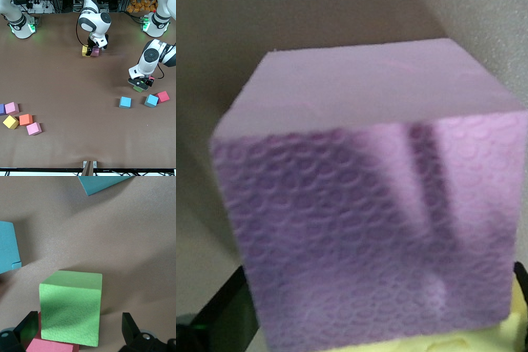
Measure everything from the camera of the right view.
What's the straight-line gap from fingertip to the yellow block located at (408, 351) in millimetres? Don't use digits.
Fifty-five millimetres.
